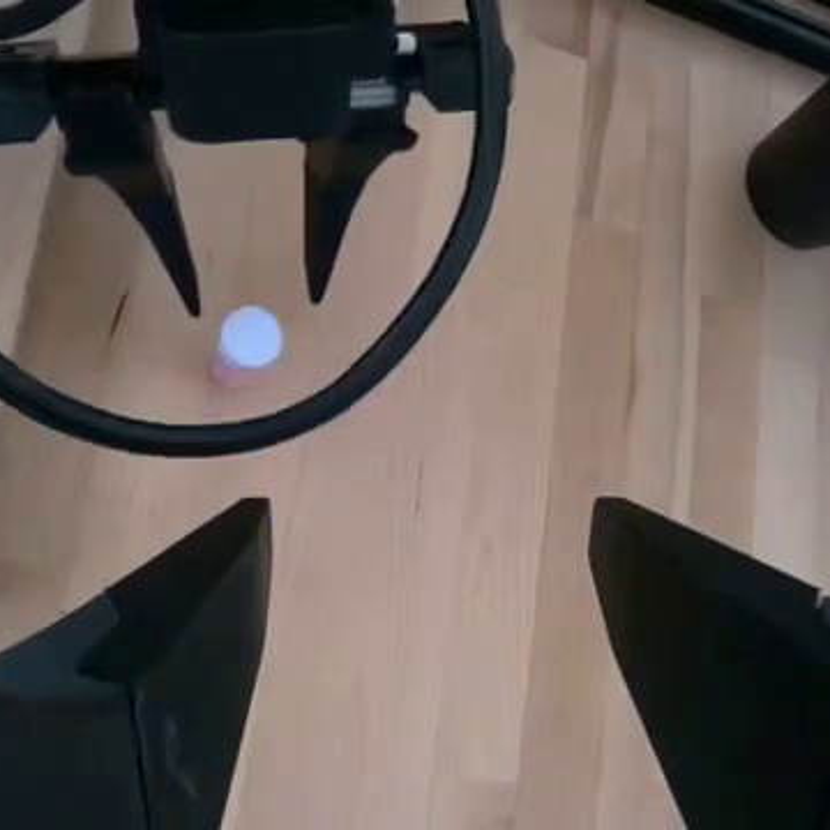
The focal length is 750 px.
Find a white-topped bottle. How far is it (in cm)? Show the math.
Pixel: (250, 342)
Edges: (220, 341), (281, 355)
Apparent size = √((281 − 220)² + (355 − 341)²) = 63 px
Actual size ≈ 2.6 cm
Depth = focal length × actual size / apparent size = 750 × 2.6 / 63 = 31.0 cm
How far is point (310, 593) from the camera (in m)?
0.365
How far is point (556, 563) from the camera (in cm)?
40.9
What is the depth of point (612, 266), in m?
0.454
